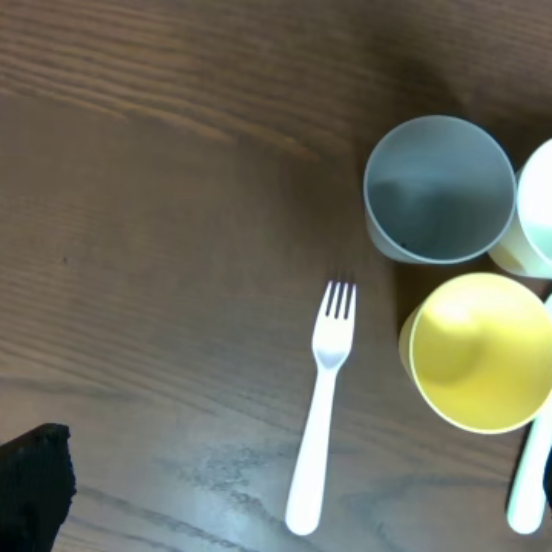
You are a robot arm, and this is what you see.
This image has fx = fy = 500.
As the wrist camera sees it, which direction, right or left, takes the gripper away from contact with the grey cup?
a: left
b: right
a
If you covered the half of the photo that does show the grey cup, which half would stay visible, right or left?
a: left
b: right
a
